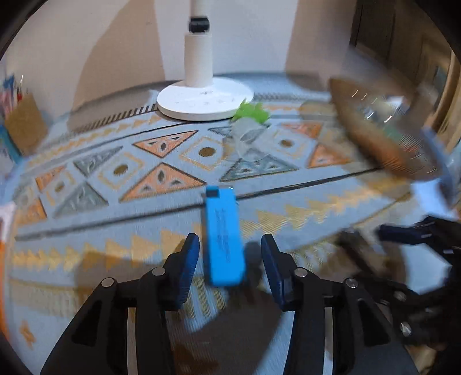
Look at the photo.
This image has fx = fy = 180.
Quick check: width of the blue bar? About 0.9 inches.
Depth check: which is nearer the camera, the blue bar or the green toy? The blue bar.
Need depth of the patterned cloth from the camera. About 5.0 inches.
